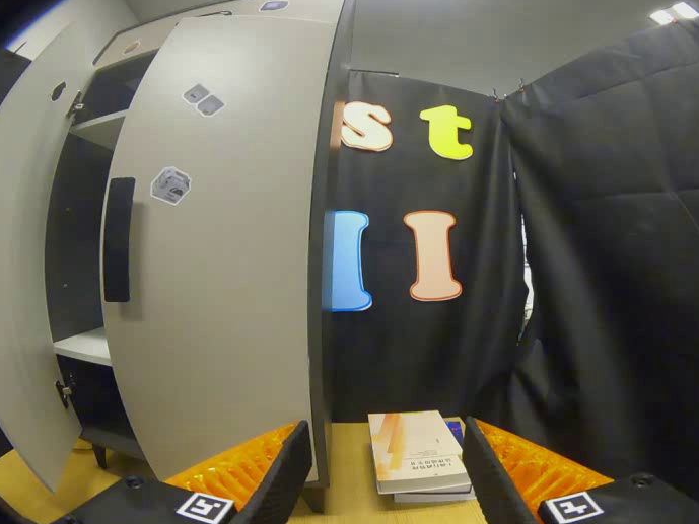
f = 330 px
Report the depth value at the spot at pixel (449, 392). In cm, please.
Approximately 90.1cm.

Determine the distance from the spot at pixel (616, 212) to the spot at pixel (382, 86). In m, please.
Approximately 0.905m.

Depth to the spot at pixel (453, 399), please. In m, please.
Approximately 0.901m.

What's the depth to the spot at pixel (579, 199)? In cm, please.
Approximately 69.7cm.

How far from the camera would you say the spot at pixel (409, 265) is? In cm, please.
Approximately 91.8cm.

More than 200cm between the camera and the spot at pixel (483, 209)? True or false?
False.

